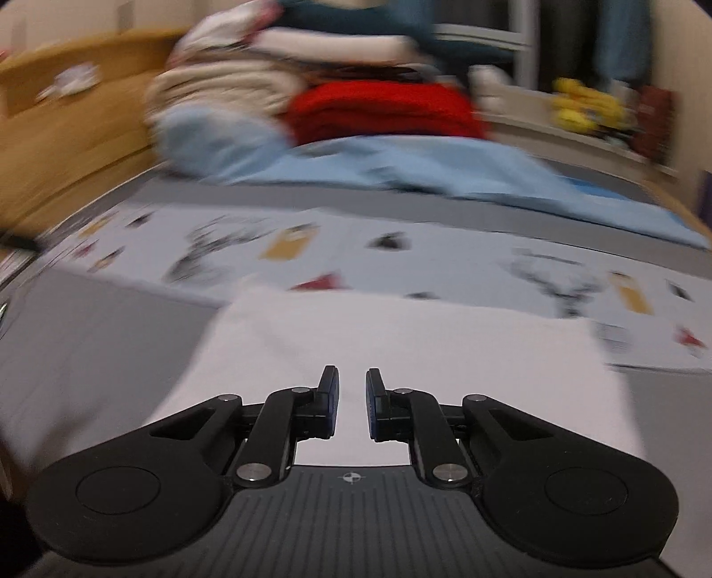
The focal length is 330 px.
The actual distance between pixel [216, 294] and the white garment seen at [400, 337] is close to twenty-seven centimetres.
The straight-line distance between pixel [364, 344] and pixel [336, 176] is fifty-nine centimetres.
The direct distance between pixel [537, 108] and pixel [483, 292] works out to one hundred eighty-four centimetres.
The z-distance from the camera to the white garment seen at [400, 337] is thirty-eight centimetres.
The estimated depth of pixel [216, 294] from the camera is forty-six centimetres.
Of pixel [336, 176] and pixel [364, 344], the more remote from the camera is pixel [336, 176].
